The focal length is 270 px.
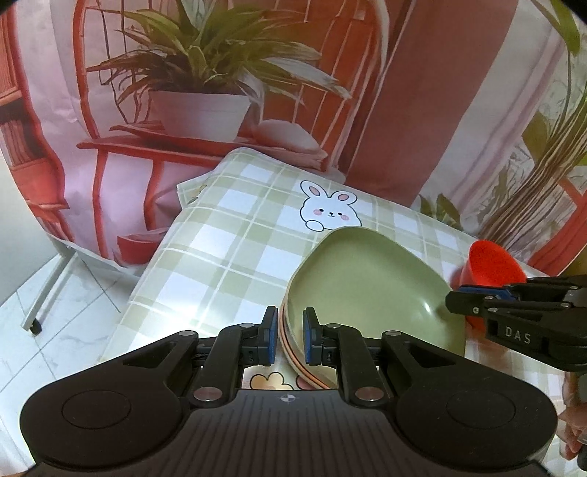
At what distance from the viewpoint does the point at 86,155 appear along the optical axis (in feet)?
1.289

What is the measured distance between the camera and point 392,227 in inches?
12.76

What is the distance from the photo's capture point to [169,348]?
0.086 meters

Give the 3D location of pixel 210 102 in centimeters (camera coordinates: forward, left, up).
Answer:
(32.0, 10.4, 19.4)

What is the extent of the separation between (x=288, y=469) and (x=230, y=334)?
6.3 cm

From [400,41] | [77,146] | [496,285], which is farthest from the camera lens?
[77,146]

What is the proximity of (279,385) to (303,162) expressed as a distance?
0.309m

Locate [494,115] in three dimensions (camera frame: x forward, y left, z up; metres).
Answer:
(0.241, -0.259, 0.166)

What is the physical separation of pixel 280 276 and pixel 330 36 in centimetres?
25.6

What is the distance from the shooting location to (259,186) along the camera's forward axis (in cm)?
32.4

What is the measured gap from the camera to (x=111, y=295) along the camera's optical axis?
712 millimetres

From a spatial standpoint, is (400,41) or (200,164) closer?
(400,41)

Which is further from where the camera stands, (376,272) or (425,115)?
(425,115)

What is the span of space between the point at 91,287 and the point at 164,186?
1.818 ft

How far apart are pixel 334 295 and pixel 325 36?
26.1 centimetres

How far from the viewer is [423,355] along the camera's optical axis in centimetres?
7.9

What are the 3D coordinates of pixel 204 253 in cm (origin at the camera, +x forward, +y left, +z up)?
(24.6, 7.8, -0.6)

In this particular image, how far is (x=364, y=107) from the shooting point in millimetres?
297

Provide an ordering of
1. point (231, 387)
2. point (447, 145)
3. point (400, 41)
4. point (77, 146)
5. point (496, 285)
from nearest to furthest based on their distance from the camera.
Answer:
point (231, 387) < point (400, 41) < point (496, 285) < point (447, 145) < point (77, 146)

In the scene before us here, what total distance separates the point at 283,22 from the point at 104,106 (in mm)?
294

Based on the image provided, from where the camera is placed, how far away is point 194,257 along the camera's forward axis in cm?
24.1

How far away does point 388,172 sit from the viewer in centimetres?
37.2

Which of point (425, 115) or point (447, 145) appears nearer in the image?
point (425, 115)
